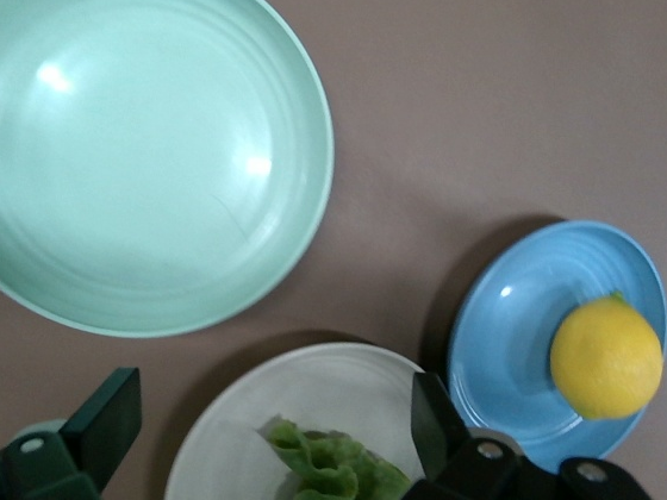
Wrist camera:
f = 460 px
Q: Reading the photo right to left like a line of Arabic text, do you come to the lemon before or after the photo's centre?
A: Before.
Q: Suppose the picture is rotated 270 degrees clockwise. Is the lemon then in the bottom or top half?
A: Top.
